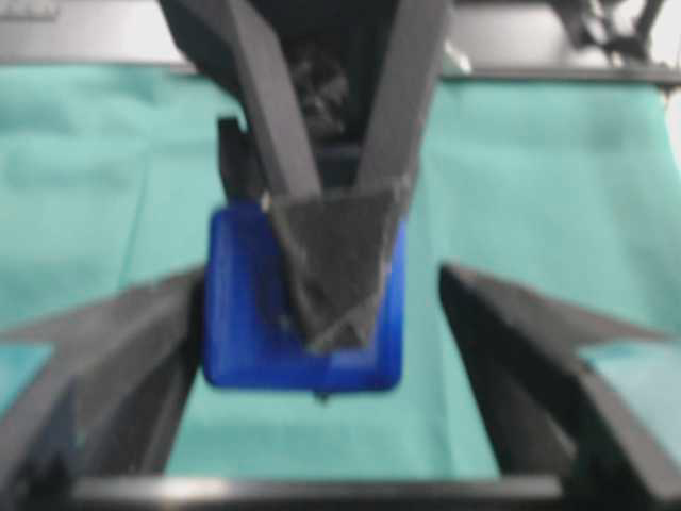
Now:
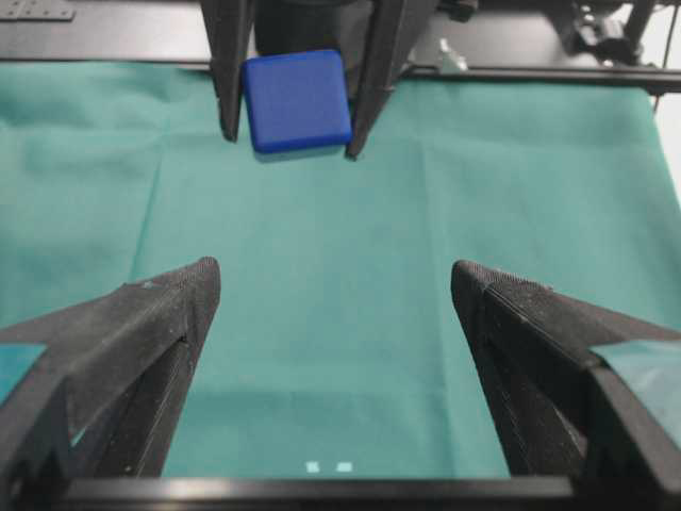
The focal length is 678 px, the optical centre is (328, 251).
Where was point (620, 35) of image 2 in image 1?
[631, 32]
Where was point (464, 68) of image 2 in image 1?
[468, 69]
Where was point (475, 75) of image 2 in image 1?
[479, 76]
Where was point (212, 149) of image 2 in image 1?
[201, 156]
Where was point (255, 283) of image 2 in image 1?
hidden
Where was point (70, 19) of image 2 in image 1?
[53, 18]
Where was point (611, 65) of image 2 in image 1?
[621, 64]
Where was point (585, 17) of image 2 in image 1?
[594, 11]
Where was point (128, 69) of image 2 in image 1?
[113, 72]
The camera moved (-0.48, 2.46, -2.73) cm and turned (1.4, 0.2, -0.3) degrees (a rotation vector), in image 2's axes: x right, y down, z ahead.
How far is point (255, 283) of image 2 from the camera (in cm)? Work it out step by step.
In image 1: hidden, so can't triangulate
Depth ≈ 52.0 cm
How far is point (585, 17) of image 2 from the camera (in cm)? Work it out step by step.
In image 1: (594, 11)
Lens distortion: small
Corrected for the turn = (594, 11) rotated by (-1.4, -0.2, 0.3) degrees = (590, 31)
Parallax in y = 31 − 17 = 14 px
Pixels from centre = 31 − 251 = -220 px
Depth = (focal length × move down − pixels from centre × move ahead) / parallax = (678 × 2.46 − (-220) × (-2.73)) / 14 = (1667.88 − 600.6) / 14 = 1067.28 / 14 = 76.2 cm
